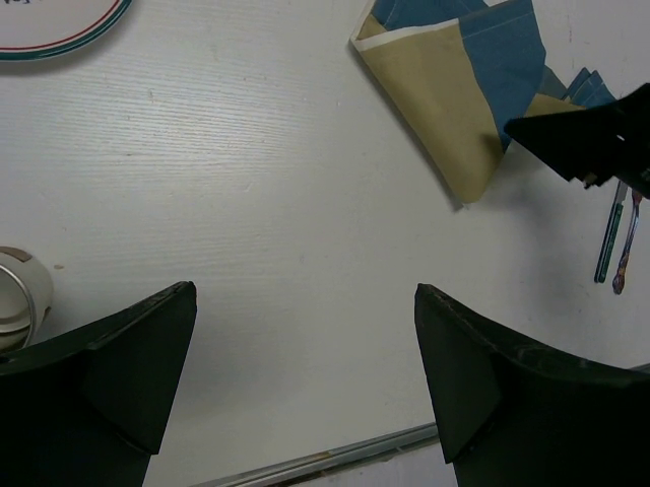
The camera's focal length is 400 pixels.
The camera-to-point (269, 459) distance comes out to 387 mm.
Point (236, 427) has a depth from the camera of 370 mm.
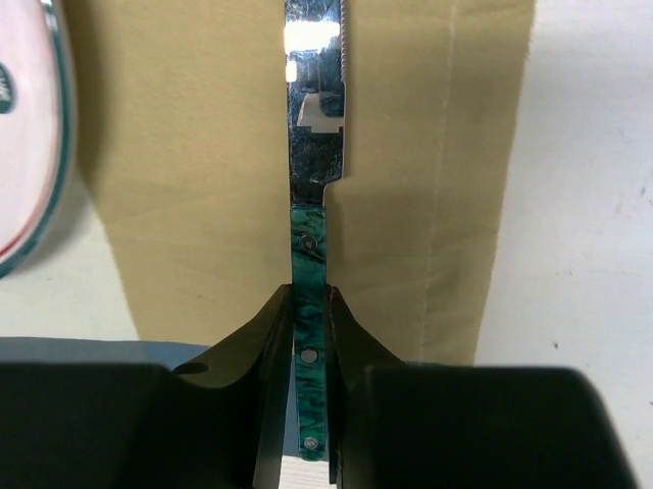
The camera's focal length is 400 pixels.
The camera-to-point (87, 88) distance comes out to 139 mm.
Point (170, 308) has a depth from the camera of 176 mm.
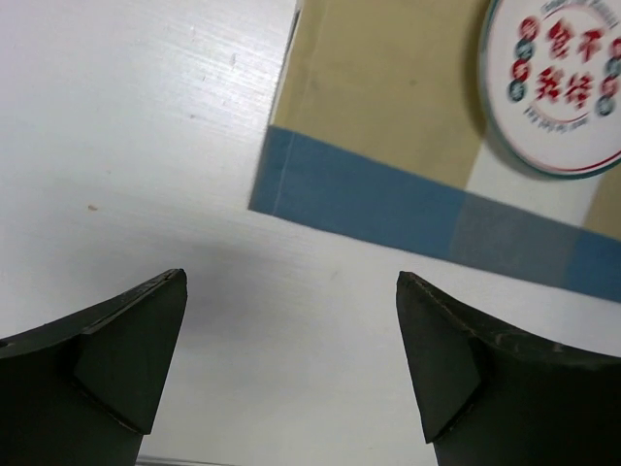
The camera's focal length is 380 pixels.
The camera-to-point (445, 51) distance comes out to 309 mm.
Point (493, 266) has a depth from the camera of 361 mm.
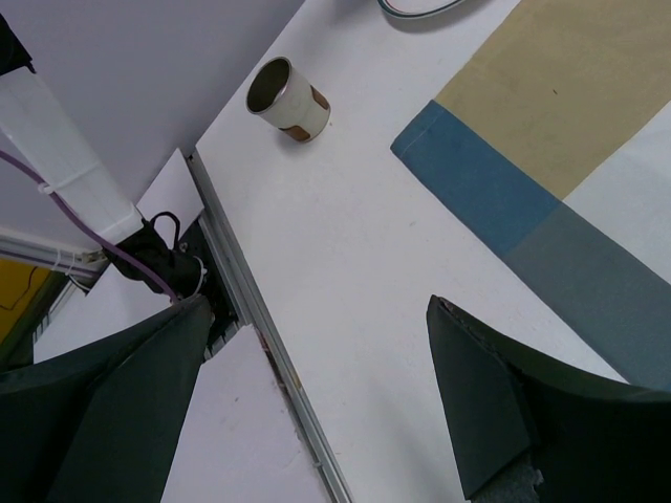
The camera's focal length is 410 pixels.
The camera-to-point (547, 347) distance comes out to 311 mm.
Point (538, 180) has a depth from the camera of 348 mm.
